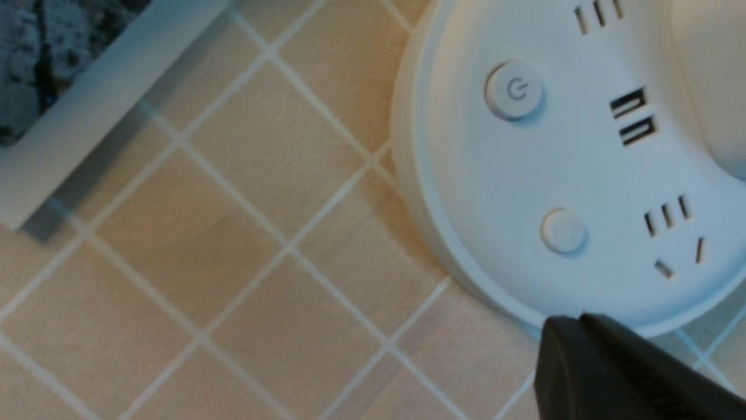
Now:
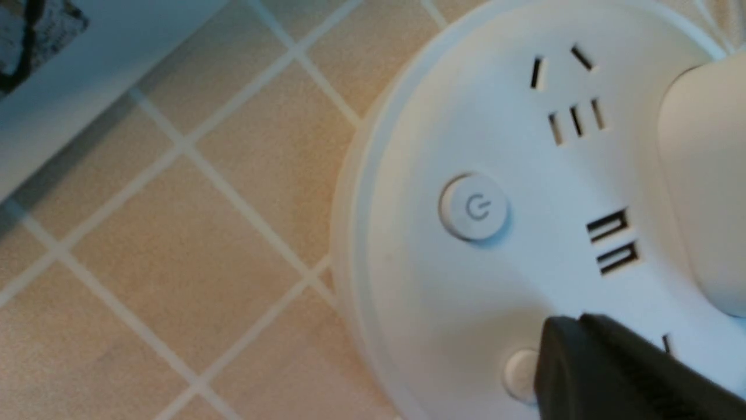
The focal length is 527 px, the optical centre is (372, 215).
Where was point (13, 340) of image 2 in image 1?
[148, 211]
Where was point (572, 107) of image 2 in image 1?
[595, 1]
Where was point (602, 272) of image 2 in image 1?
[625, 143]
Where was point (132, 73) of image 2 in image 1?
out of view
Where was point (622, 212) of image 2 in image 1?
[641, 91]
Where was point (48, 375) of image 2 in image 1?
[176, 238]
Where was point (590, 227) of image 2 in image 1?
[613, 105]
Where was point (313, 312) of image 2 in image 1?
[377, 191]
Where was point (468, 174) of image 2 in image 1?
[510, 61]
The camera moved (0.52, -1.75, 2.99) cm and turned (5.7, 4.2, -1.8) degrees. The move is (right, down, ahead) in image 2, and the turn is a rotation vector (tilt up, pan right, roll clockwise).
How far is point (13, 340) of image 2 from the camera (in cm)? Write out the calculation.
Match in image 1: (148, 211)
Lens distortion: small
With the camera's turn undone = (148, 211) rotated by (-5.7, -4.2, 1.8) degrees = (99, 256)
Parallax in x = 99 - 13 = 86 px
Pixels from centre = 99 - 372 = -273 px
Depth = (focal length × move right - pixels from centre × move ahead) / parallax = (527 × 0.52 - (-273) × 2.99) / 86 = (274.04 - (-816.27)) / 86 = 1090.31 / 86 = 12.7 cm
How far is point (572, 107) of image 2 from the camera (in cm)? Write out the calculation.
Match in image 1: (595, 1)
Lens distortion: small
With the camera's turn undone = (595, 1) rotated by (-5.7, -4.2, 1.8) degrees = (550, 71)
Parallax in y = 71 - 107 = -36 px
Pixels from centre = 71 - 215 = -144 px
Depth = (focal length × move down - pixels from centre × move ahead) / parallax = (527 × (-1.75) - (-144) × 2.99) / (-36) = (-922.25 - (-430.56)) / (-36) = -491.69 / (-36) = 13.7 cm
